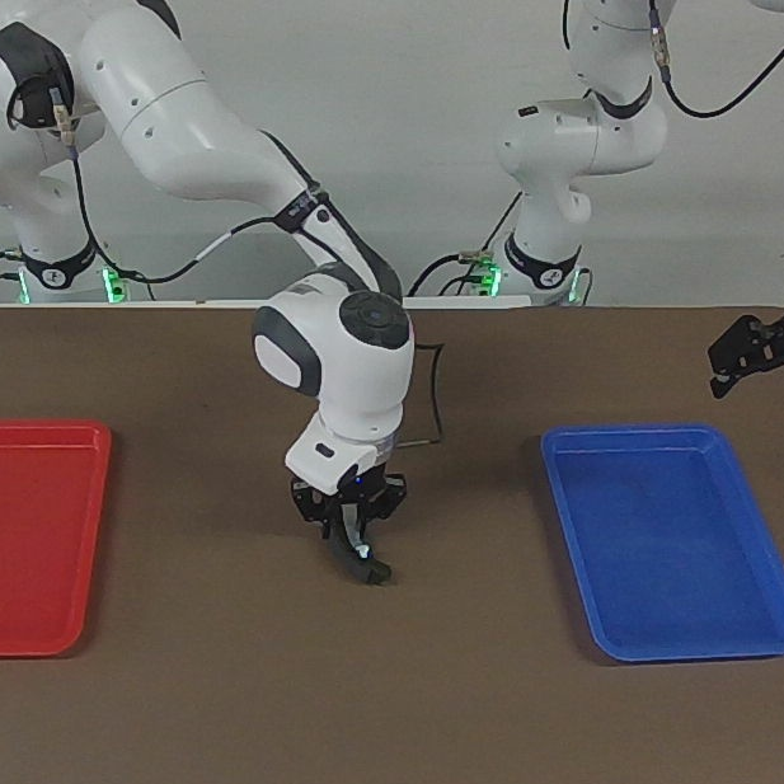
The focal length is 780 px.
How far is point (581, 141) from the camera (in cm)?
111.3
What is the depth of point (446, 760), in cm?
84.5
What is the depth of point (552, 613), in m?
0.947
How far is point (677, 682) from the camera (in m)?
0.898
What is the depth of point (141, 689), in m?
0.883
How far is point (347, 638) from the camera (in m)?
0.922
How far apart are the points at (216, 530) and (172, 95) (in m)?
0.511
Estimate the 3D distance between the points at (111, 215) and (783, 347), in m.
1.518
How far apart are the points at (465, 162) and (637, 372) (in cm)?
81.1
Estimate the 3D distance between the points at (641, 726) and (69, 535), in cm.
71.4
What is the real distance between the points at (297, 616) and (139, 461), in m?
0.313
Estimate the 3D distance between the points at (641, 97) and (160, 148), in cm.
70.2
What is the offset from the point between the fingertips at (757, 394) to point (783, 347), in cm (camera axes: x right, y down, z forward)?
-2.4, -3.6, -8.2
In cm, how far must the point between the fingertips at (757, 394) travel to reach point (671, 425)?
29.2
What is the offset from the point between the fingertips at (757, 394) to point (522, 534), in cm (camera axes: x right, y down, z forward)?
-17.8, 16.4, 21.9
